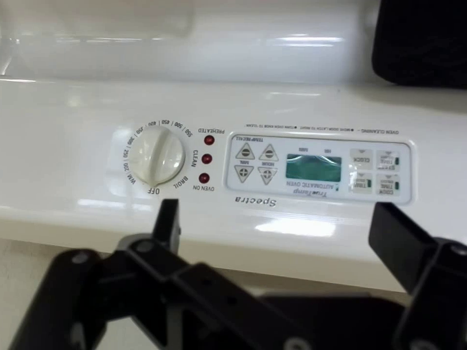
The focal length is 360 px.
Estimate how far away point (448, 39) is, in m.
0.224
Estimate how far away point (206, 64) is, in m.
0.432
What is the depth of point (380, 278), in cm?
29.3
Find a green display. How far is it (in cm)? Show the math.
Pixel: (314, 168)
Edges: (286, 166), (340, 169)
Apparent size = sqrt((340 - 286)**2 + (169 - 166)**2) = 54 px
Actual size ~ 4.3 cm
Depth = focal length * actual size / apparent size = 360 * 4.3 / 54 = 28.7 cm
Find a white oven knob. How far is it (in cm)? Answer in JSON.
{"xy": [157, 154], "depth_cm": 30.5}
